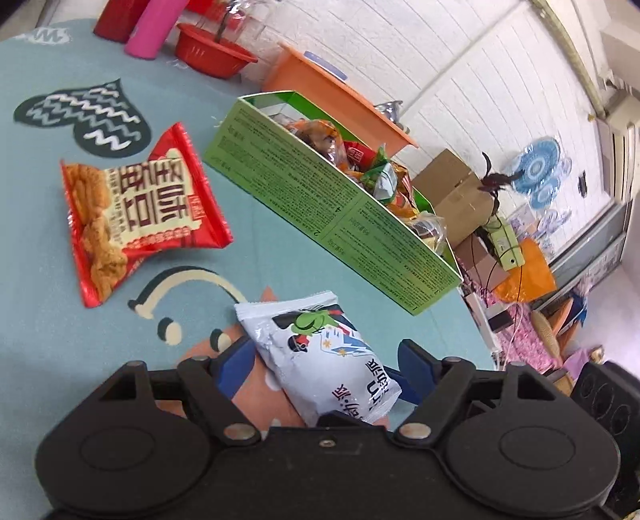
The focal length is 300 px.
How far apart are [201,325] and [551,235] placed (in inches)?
77.39

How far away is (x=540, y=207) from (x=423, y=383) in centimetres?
155.2

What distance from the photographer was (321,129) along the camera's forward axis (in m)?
0.265

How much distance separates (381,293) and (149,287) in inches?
8.77

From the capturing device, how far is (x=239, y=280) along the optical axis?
0.191 metres

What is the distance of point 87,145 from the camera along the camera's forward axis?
0.156 meters

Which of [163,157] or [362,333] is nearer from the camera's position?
[163,157]

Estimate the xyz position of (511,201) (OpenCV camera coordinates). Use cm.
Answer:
(82.1, -32.8, 112.4)

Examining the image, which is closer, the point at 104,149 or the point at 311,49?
the point at 104,149

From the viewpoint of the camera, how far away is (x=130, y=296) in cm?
13.0

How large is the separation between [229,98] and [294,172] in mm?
274

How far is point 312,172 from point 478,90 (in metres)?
0.799

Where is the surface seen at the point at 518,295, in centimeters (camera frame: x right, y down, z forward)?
(82.1, 9.0, 109.4)

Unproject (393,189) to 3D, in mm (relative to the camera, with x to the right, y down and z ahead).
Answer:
(61, -80, 268)

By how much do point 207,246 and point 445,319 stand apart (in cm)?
32.6

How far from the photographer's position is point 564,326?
2.245m

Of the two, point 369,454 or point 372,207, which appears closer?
point 369,454

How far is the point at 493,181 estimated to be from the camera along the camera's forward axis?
0.801 metres

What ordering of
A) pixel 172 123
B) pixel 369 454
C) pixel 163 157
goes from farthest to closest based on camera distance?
pixel 172 123
pixel 163 157
pixel 369 454

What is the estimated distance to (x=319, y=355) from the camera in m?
0.152

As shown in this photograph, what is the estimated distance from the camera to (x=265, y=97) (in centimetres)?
27.1

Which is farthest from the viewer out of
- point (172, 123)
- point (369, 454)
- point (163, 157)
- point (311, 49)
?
point (311, 49)

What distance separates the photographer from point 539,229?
1.354m
